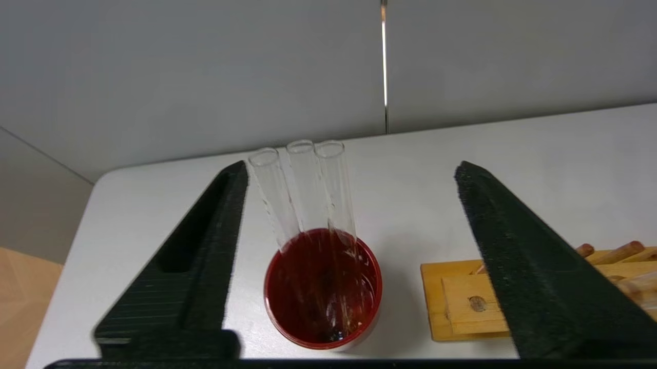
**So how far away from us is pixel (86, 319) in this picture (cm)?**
34.8 cm.

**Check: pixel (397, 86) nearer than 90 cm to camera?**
Yes.

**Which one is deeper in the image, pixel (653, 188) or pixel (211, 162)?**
Pixel (211, 162).

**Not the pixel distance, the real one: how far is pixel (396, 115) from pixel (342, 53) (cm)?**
10.9 cm.

